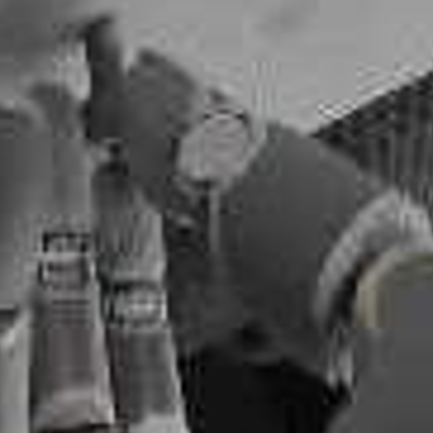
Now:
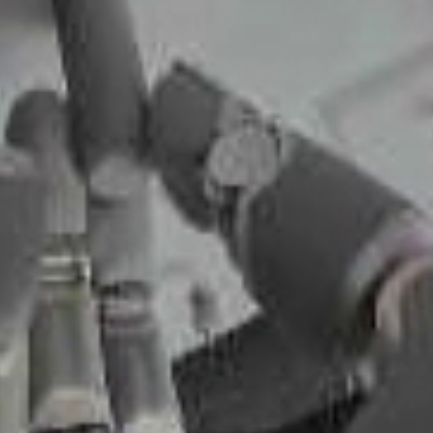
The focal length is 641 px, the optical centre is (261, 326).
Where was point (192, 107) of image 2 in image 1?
moved
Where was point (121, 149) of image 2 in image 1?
moved
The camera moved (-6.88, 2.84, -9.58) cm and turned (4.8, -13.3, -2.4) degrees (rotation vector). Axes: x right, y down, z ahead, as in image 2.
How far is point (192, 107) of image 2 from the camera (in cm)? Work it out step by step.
In image 1: it moved, so can't triangulate
Estimated depth ≈ 11.0 cm
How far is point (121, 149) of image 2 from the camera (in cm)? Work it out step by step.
In image 1: it moved, so can't triangulate
Estimated depth ≈ 11.5 cm
